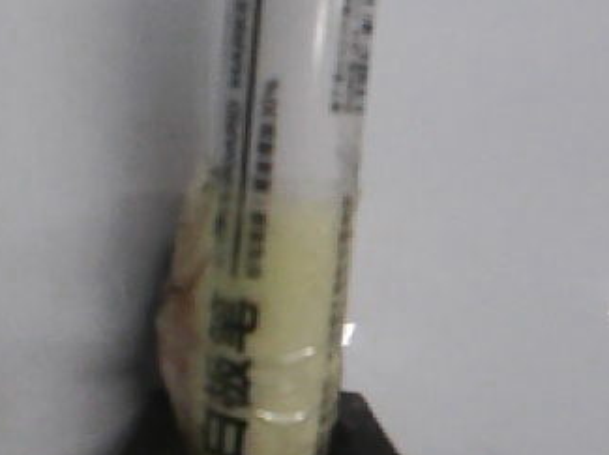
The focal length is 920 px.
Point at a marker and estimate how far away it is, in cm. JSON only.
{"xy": [285, 163], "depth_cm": 9.1}
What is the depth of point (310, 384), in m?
0.094
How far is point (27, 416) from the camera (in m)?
0.112
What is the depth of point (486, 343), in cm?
12.6
